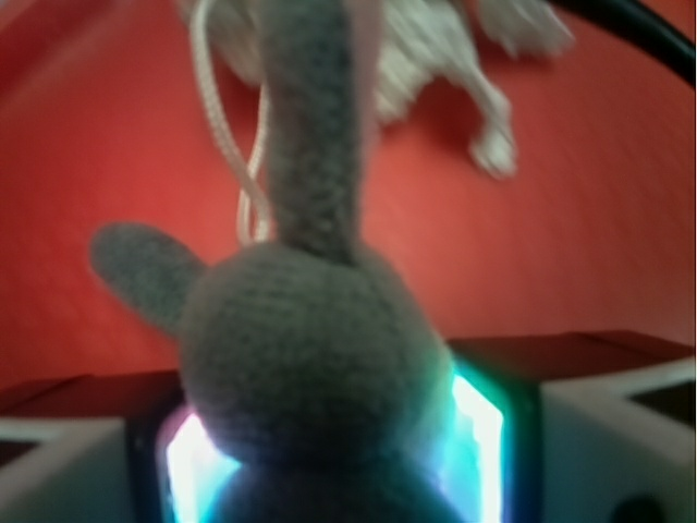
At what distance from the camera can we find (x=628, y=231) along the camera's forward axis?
7.8 centimetres

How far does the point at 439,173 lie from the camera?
0.260 feet

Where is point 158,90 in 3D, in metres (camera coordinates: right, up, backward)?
(-0.042, 0.043, -0.085)

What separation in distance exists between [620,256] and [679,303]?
0.061 feet

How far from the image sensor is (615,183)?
0.080m

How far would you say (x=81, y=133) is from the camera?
81 millimetres

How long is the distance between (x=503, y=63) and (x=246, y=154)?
0.067 m

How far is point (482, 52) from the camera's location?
0.086m

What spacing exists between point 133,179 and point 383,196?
0.057 metres

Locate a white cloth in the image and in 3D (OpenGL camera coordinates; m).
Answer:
(437, 53), at (0.022, 0.045, -0.073)

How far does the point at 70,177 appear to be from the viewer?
0.259 ft

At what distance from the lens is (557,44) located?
8.2cm

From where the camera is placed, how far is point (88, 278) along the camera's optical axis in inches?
2.94

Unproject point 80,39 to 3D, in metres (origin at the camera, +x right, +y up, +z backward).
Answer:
(-0.066, 0.060, -0.087)

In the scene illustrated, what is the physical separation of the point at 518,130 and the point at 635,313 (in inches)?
1.92
